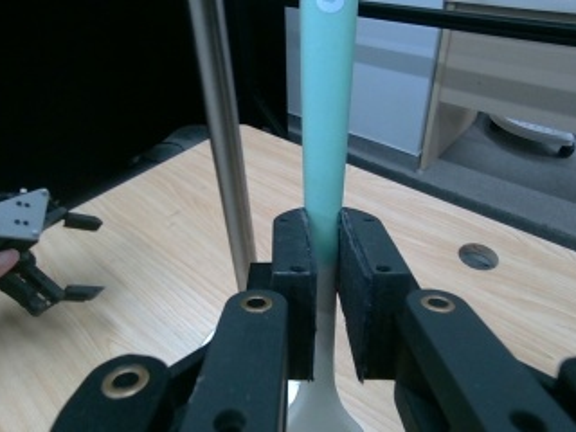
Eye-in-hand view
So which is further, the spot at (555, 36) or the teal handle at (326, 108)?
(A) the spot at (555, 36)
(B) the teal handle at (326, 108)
A
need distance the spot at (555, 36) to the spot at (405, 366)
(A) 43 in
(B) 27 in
A
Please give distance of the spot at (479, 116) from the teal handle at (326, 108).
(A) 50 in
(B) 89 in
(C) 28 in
B
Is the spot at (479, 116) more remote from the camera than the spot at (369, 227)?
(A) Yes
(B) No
A
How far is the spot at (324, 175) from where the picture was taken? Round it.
4 in
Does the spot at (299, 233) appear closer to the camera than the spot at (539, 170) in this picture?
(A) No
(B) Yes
B
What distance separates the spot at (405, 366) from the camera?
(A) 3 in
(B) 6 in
A
